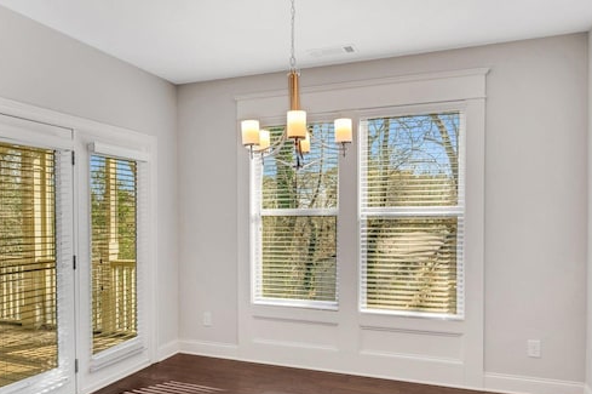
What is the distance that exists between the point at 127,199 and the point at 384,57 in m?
2.55

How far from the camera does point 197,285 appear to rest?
14.7ft

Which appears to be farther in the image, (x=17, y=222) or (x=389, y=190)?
(x=389, y=190)

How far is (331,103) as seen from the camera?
401 cm

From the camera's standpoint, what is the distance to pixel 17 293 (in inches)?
114

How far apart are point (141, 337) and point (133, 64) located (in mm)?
2472

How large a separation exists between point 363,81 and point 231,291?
233 centimetres

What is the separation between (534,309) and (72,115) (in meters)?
3.83

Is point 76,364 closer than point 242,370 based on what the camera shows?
Yes

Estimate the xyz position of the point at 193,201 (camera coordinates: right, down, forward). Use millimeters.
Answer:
(-1053, 53, 4523)

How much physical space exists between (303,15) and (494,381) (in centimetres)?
312

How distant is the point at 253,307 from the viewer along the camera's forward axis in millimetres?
4229

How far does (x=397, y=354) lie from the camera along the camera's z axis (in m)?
3.75

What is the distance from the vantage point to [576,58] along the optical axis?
3.37 metres

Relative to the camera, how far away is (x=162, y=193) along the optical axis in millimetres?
4342

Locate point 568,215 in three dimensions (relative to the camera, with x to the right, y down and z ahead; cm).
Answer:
(204, 14, 333)

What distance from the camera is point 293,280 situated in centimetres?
414

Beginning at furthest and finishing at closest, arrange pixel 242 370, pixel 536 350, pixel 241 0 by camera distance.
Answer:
1. pixel 242 370
2. pixel 536 350
3. pixel 241 0

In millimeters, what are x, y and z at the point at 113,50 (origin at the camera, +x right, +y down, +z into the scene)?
(-1494, -1192, 3673)

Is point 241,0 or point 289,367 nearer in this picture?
point 241,0

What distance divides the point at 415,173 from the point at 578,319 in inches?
64.4

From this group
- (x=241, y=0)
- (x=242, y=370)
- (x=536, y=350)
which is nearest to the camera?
(x=241, y=0)

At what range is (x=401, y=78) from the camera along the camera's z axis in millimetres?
3809
